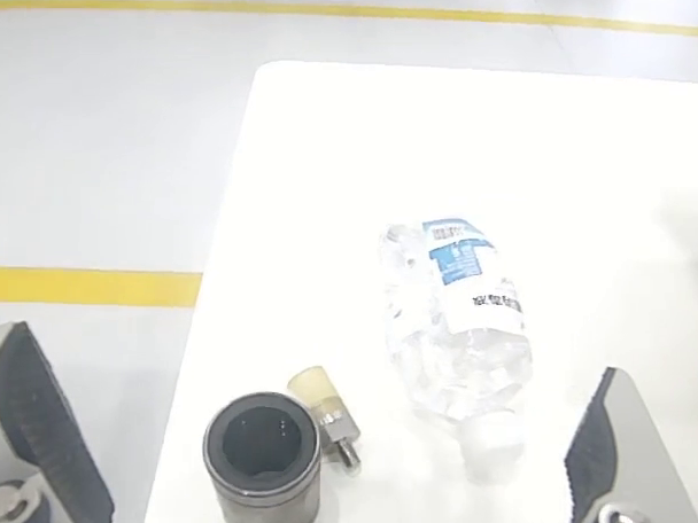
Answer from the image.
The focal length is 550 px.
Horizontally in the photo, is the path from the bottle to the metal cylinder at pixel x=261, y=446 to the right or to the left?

left

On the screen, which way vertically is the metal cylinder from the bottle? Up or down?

down

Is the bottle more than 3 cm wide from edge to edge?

yes

